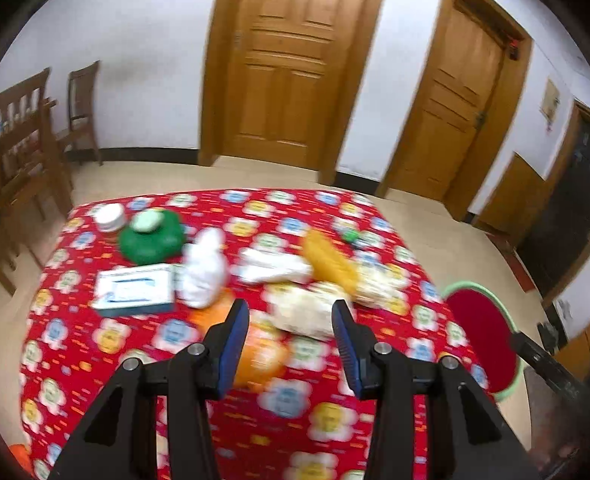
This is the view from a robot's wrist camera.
1. The crumpled pale wrapper at column 302, row 309: more than 7.6 centimetres from the lens or not?
Options: No | Yes
Yes
2. In three-dimensional space, how far apart are the yellow bag at column 330, row 255 and the tissue box at column 136, row 290?
Options: 19.7 centimetres | 72.1 centimetres | 37.7 centimetres | 10.3 centimetres
19.7 centimetres
3. What's the depth to the tissue box at column 136, row 290?
Options: 18.6 centimetres | 10.0 centimetres | 5.3 centimetres | 2.8 centimetres
18.6 centimetres
4. Say the depth of the orange packet at column 257, row 354.
Options: 8.8 centimetres | 17.0 centimetres
17.0 centimetres
5. depth of the yellow bag at column 330, row 255
Options: 22.4 centimetres | 46.7 centimetres
22.4 centimetres
6. From the viewpoint of this shot, is pixel column 210, row 136 under 320 centimetres away?
Options: No | Yes
Yes
7. Of the two, pixel column 195, row 250 and pixel column 435, row 107, which one is farther back?
Options: pixel column 435, row 107 | pixel column 195, row 250
pixel column 435, row 107
8. Guess how far pixel column 292, row 293 is from the lens.
Options: 20.0 centimetres | 9.4 centimetres
20.0 centimetres
